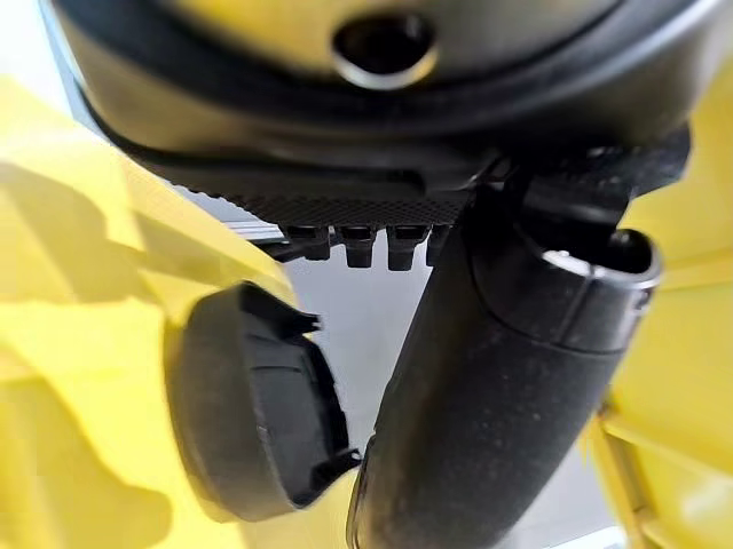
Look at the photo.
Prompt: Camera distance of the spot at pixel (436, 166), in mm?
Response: 56

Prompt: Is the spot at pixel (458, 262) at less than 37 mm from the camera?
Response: No

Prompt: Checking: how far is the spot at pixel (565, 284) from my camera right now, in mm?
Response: 52

